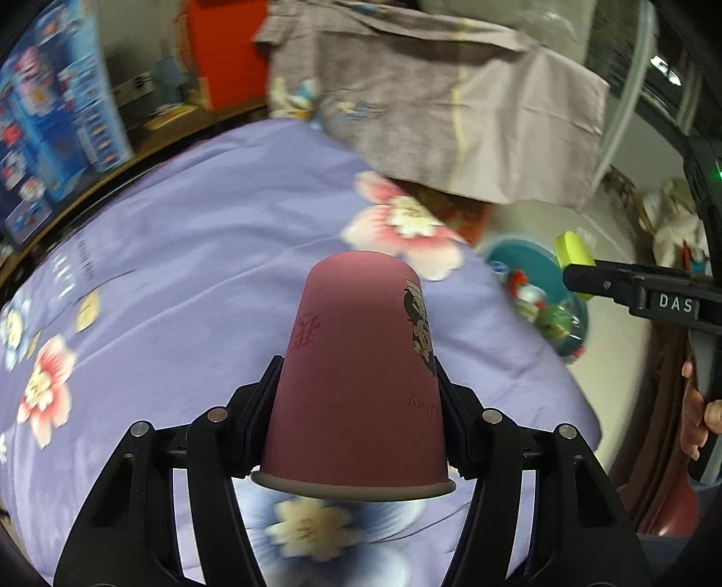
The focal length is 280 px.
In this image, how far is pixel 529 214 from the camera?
3.815 feet

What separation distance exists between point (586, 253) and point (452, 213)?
2.511 feet

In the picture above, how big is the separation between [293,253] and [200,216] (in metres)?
0.149

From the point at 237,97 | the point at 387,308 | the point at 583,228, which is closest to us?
the point at 387,308

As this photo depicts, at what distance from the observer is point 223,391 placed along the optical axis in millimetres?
209

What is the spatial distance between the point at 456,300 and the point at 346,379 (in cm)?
21.4

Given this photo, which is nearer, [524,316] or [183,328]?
[183,328]

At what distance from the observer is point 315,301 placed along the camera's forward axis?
3.88 inches

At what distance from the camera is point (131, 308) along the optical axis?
241mm

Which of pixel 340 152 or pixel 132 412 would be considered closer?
pixel 132 412

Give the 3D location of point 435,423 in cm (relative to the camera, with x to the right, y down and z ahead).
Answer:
(2.5, 4.0, 7.6)

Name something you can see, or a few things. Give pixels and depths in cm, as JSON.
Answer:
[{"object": "maroon paper cup", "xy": [361, 375], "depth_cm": 7.7}, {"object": "purple floral cloth", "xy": [181, 253], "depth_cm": 28.3}]

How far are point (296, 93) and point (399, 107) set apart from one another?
0.248 meters

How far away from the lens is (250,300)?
25.8 cm

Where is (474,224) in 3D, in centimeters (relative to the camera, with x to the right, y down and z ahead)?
(39.6, -22.6, 83.4)

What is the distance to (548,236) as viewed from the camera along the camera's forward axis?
108.4cm

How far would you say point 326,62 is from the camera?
0.507 m

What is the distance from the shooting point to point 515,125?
0.477m
